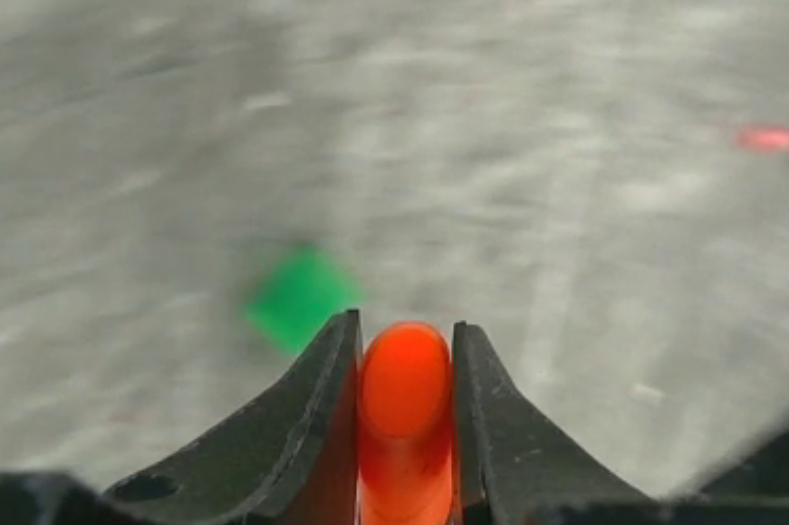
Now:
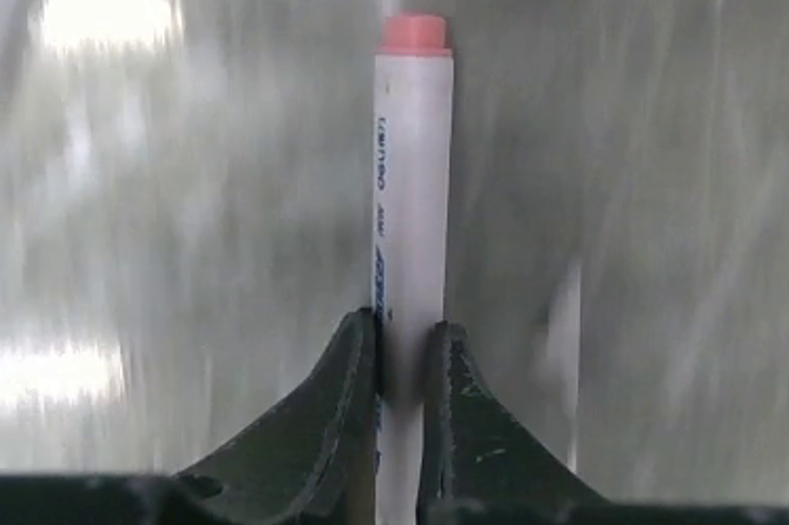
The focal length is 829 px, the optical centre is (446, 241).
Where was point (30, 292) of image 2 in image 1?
out of view
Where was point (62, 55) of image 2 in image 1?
out of view
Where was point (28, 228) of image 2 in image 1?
out of view
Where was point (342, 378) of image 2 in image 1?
on the gripper
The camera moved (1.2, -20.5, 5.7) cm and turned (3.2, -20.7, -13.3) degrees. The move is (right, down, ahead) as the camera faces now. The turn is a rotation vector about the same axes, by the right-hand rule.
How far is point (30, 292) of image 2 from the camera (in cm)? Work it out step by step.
Same point in image 1: out of view, so can't triangulate
Depth ~ 14.1 cm
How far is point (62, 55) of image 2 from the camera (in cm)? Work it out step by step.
Same point in image 1: out of view, so can't triangulate
Depth ~ 13.3 cm
